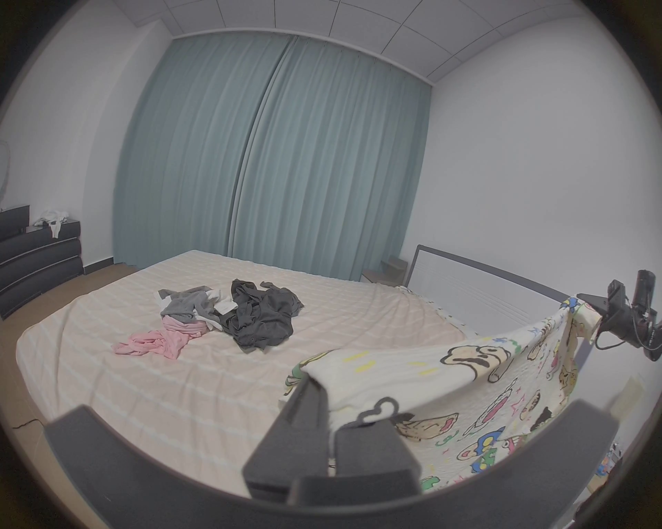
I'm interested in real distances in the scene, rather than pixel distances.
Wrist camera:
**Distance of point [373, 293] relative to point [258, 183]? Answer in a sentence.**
It comes to 137 cm.

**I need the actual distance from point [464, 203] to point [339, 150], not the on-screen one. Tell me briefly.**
118 cm

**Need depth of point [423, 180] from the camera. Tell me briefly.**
164 cm.

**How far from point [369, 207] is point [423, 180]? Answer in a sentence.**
My estimate is 67 cm.

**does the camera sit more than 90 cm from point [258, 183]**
yes

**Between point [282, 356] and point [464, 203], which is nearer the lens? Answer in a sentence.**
Point [282, 356] is closer to the camera.

